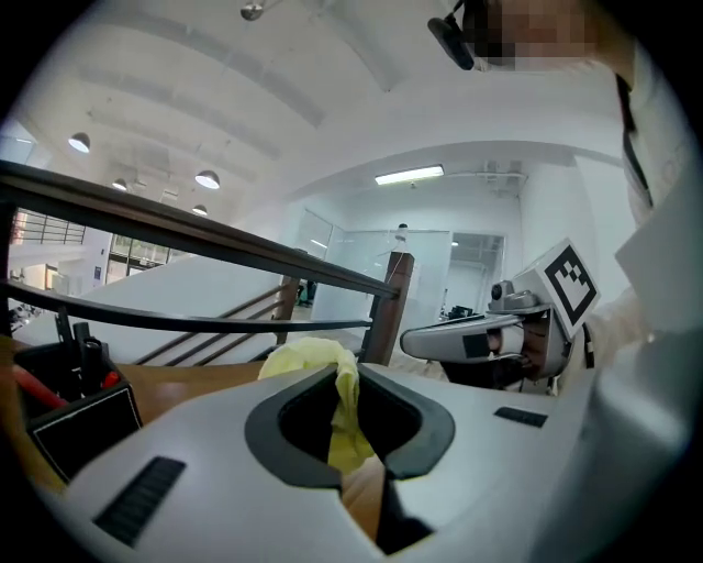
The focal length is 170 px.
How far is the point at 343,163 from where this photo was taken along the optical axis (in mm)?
1676

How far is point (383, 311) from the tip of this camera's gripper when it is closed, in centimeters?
105.4

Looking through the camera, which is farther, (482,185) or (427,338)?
(482,185)

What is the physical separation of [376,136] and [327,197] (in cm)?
235.4

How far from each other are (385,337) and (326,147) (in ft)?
8.34

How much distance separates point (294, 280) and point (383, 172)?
1652 mm

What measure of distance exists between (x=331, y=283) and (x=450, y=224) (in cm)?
318.0

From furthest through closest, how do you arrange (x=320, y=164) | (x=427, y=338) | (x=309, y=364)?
(x=320, y=164)
(x=427, y=338)
(x=309, y=364)

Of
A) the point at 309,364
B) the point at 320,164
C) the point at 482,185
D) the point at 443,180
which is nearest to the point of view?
the point at 309,364

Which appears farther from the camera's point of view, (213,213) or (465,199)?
(213,213)

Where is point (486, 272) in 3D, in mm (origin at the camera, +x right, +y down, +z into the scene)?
(5116, -359, 5248)

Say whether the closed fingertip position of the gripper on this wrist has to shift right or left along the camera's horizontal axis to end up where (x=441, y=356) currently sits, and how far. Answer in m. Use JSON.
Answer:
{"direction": "right", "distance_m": 0.072}

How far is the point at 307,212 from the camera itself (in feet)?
11.21

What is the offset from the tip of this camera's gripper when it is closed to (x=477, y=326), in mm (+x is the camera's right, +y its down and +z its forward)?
(97, -16, 6)

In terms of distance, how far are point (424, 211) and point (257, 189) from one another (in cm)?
412.1

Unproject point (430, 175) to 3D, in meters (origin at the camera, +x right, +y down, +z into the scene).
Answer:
(1.269, -1.701, 2.239)

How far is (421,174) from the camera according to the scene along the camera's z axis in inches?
89.16

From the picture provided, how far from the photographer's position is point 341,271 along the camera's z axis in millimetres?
630

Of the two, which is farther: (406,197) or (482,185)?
(406,197)

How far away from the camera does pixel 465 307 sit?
5.59 meters

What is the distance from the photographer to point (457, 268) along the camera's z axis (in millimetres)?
5933

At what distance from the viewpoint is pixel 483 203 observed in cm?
248.8

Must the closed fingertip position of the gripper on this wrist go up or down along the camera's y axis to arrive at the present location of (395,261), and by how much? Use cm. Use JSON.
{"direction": "up", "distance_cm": 20.2}

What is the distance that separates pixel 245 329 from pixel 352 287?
17.75 inches

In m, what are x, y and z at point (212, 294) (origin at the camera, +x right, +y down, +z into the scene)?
(-1.551, 0.141, 1.548)

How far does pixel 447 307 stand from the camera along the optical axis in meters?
5.98

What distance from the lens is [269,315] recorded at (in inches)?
81.72
